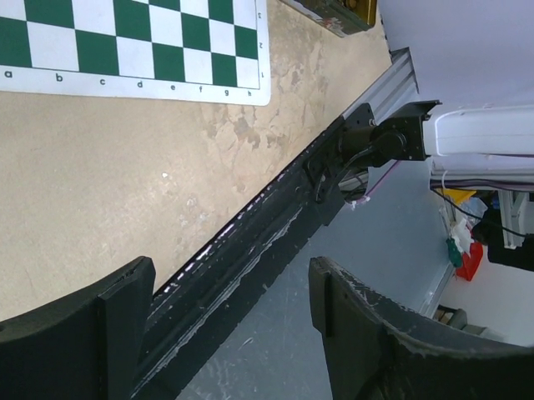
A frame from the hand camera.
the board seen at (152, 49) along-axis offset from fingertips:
0.282 m.
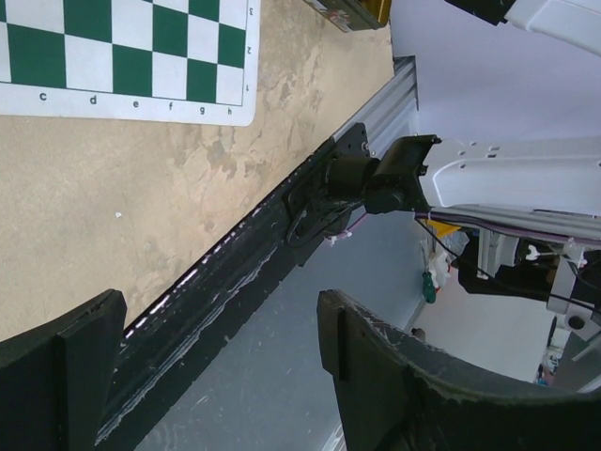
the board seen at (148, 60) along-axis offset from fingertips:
0.250 m.
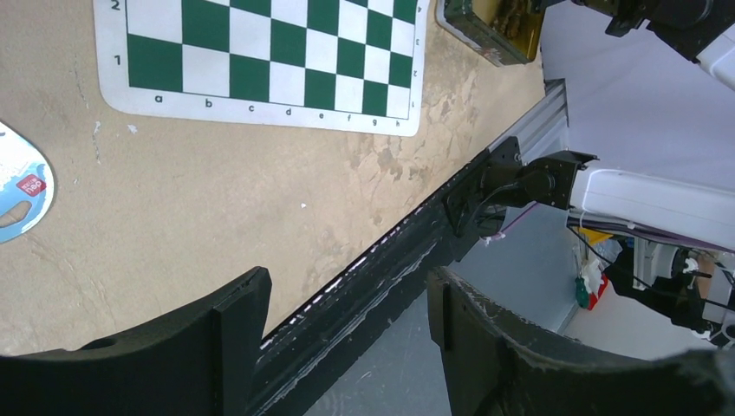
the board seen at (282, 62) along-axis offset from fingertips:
0.255 m.
